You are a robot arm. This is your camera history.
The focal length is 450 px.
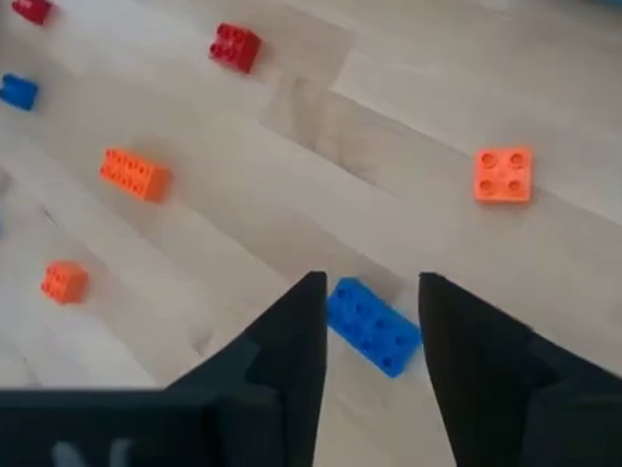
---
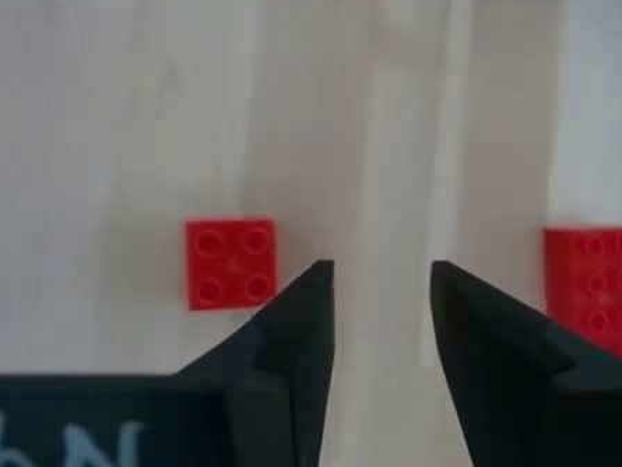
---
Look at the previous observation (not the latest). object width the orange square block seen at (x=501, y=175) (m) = 0.04
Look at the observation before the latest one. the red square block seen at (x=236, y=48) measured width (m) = 0.04
